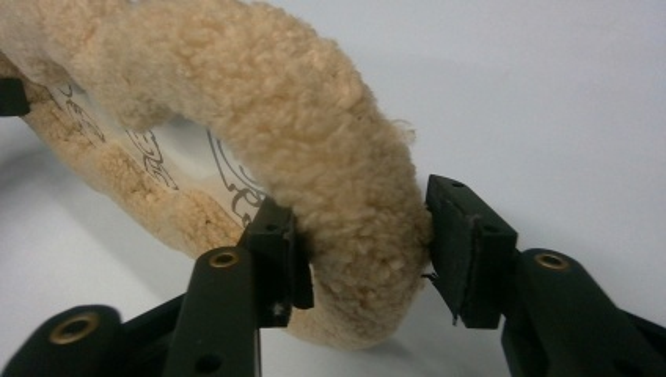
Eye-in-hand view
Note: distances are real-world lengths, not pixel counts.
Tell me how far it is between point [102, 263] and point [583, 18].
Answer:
That's roughly 351 mm.
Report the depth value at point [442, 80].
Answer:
Roughly 225 mm from the viewpoint.
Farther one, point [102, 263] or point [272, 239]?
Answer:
Point [102, 263], I'd say.
